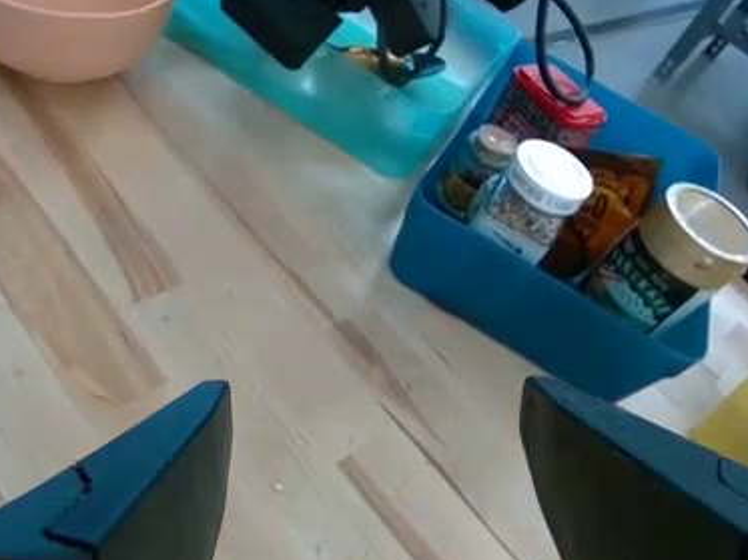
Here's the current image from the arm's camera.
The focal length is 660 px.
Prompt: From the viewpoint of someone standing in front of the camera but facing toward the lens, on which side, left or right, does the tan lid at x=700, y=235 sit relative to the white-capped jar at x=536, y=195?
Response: Left

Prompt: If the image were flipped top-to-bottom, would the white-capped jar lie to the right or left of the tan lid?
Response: Left

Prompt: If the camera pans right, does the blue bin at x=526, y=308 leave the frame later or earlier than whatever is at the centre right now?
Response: Later

